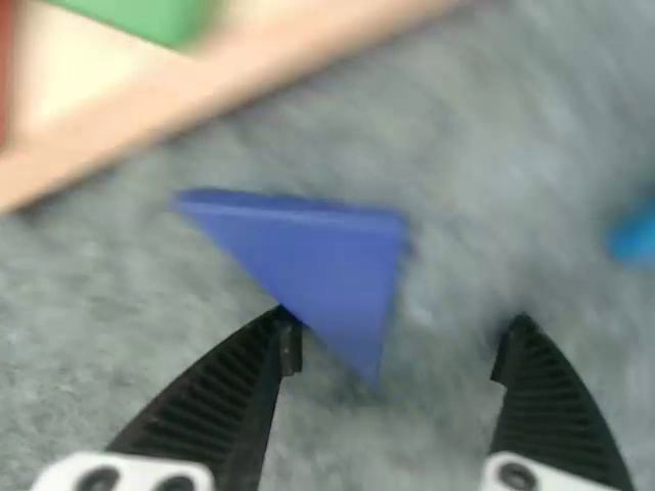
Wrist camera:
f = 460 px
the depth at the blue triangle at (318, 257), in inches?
4.5 inches
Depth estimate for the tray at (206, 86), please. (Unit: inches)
3.8 inches
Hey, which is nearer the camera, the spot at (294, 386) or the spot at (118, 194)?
The spot at (118, 194)
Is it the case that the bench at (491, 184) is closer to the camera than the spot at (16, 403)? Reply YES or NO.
YES
